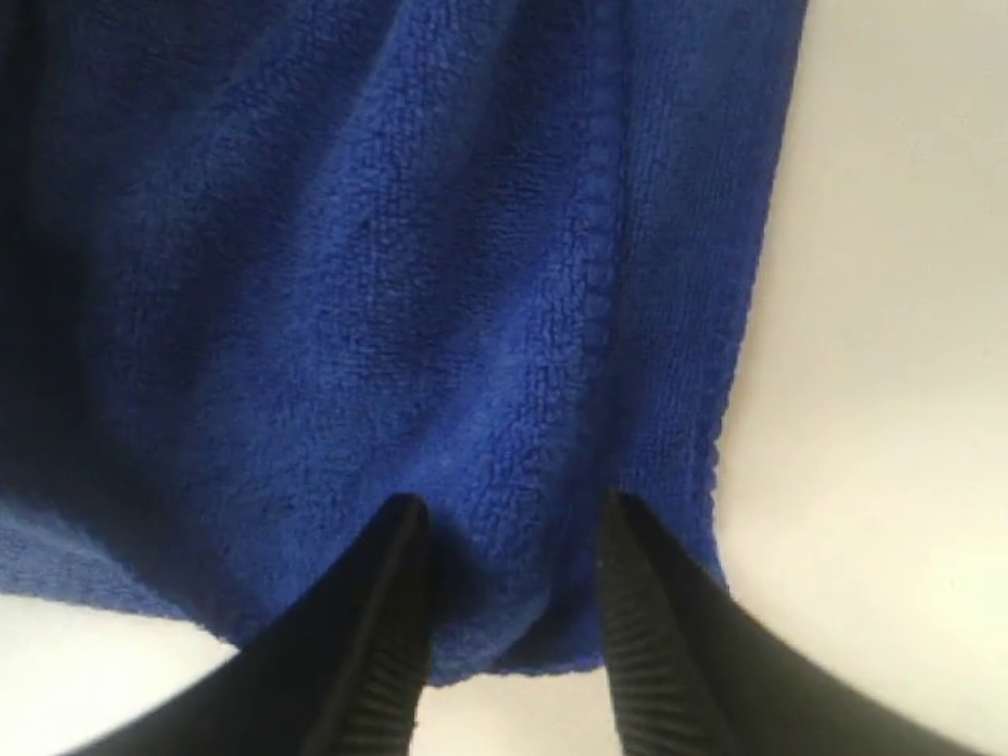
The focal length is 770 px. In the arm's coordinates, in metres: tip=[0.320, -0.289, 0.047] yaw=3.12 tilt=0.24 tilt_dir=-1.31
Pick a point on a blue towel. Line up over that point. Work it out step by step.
Blue towel: at (340, 252)
Where the gripper would land: (512, 549)
Error right in the picture: about -0.028 m
Error up in the picture: about 0.045 m
Picture right, in the arm's axes = (cos(yaw), sin(yaw)) = (cos(3.12), sin(3.12)) = (-1.000, 0.022)
Picture up, in the arm's axes = (-sin(yaw), cos(yaw)) = (-0.022, -1.000)
Move = error right * picture right + error up * picture up = -0.028 * (-1.000, 0.022) + 0.045 * (-0.022, -1.000) = (0.027, -0.046) m
Target = tip + move = (0.320, -0.289) + (0.027, -0.046) = (0.347, -0.335) m
Length of the move = sqrt(0.027^2 + (-0.046)^2) = 0.053 m
Already lined up (within 0.02 m)? 0.053 >= 0.02, so no
